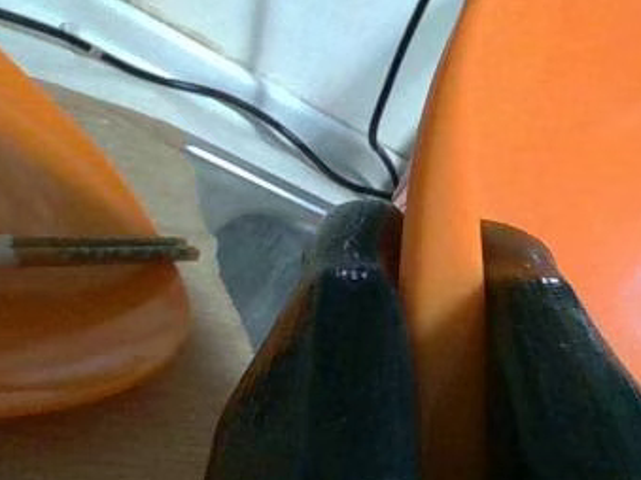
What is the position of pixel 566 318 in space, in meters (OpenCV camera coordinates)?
(0.022, 0.007, 0.068)

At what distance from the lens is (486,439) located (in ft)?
0.23

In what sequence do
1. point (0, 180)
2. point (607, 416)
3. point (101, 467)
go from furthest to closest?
point (0, 180)
point (101, 467)
point (607, 416)

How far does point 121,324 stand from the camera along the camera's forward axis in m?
0.29

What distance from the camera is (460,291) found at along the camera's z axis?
0.07 meters

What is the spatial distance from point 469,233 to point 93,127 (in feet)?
1.14

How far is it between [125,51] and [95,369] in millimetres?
286

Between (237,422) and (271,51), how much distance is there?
19.78 inches

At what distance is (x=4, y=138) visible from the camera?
1.097 ft

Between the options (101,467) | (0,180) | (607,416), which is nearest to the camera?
(607,416)

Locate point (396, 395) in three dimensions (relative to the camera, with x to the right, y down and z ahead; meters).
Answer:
(0.006, 0.012, 0.062)

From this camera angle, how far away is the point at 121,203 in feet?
1.16

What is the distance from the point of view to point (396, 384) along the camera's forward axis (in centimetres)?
6.3

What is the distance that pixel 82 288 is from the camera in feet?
0.98

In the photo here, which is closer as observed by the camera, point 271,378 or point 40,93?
point 271,378

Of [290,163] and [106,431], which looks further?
[290,163]

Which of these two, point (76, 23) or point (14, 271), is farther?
point (76, 23)

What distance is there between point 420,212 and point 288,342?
1.9 centimetres

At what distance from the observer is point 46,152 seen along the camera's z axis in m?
0.34

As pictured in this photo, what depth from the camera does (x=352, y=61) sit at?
1.864ft

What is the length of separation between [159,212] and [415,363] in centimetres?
32.1

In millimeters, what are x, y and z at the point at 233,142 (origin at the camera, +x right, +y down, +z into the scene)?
(-59, -66, 518)
